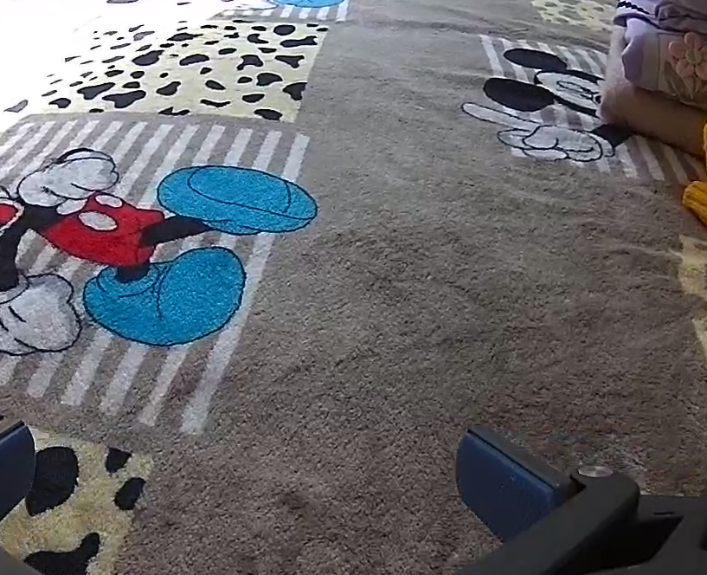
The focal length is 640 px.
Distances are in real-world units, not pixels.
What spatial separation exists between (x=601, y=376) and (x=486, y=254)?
11.4cm

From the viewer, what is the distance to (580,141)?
520 mm

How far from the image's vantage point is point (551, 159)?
0.498m

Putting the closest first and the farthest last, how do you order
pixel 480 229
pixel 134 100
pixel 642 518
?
1. pixel 642 518
2. pixel 480 229
3. pixel 134 100

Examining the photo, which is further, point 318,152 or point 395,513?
point 318,152

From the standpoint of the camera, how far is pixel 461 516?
273mm

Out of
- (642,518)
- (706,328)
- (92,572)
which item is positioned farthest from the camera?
(706,328)

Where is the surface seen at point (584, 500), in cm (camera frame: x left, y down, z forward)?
(-3.3, 2.9, 8.3)

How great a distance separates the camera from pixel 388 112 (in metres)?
0.549

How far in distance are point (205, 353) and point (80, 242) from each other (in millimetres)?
139

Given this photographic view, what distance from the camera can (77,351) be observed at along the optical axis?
0.331 meters

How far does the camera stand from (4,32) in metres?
0.792

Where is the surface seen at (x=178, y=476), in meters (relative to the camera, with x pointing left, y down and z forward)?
(0.078, 0.087, 0.278)

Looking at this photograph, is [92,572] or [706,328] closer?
[92,572]

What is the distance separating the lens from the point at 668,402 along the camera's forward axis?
311mm

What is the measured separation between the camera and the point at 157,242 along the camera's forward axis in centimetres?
40.4

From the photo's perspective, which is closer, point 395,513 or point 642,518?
point 642,518

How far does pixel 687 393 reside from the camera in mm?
314

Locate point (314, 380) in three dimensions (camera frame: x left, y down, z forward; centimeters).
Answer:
(1.9, 4.7, 32.6)

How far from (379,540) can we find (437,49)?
0.547 meters

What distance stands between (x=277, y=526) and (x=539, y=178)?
1.082 ft

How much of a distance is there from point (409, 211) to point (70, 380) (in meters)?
0.243

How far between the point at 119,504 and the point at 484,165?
35.7 centimetres
